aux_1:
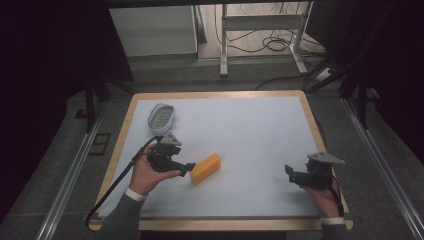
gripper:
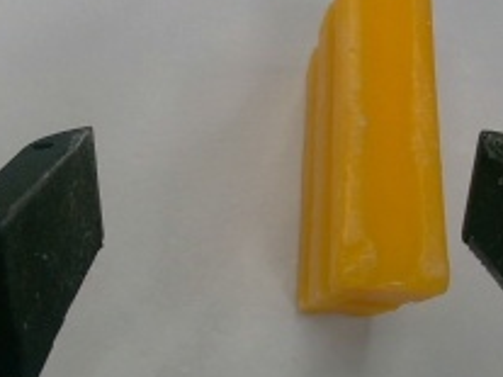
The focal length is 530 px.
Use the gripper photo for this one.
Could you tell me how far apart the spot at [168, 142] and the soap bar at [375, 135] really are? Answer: 3.9 inches.
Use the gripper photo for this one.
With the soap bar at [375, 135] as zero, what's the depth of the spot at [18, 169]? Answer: -2.3 inches.
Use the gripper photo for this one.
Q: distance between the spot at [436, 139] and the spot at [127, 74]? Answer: 5.3 inches.
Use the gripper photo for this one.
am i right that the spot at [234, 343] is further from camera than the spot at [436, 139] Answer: Yes.
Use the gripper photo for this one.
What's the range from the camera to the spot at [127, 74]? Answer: 8.9 inches.
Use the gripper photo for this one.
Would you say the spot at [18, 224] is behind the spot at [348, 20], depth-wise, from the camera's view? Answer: No.
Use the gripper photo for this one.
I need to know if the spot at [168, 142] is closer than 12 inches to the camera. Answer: Yes.
